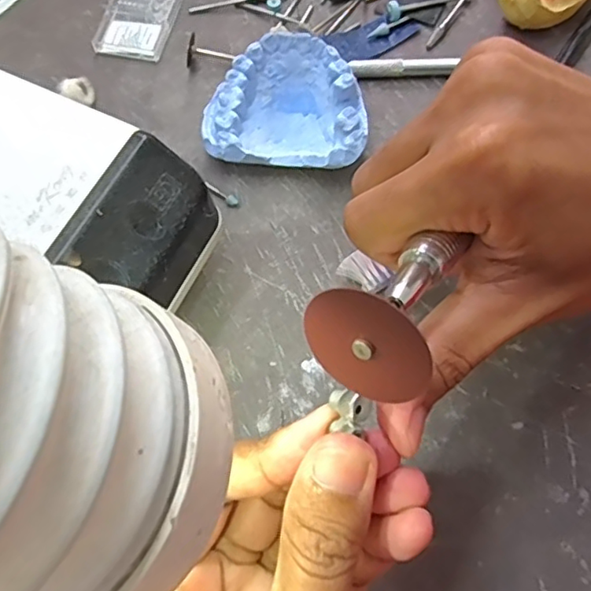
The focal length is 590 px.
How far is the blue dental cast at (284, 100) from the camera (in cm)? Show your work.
Opposite edges: (202, 118), (368, 118)
True size ≈ 7.3 cm
Size in the image = 368 − 202 = 166 px
Depth = focal length × true size ÷ size in the image = 590 × 7.3 ÷ 166 = 25.9 cm
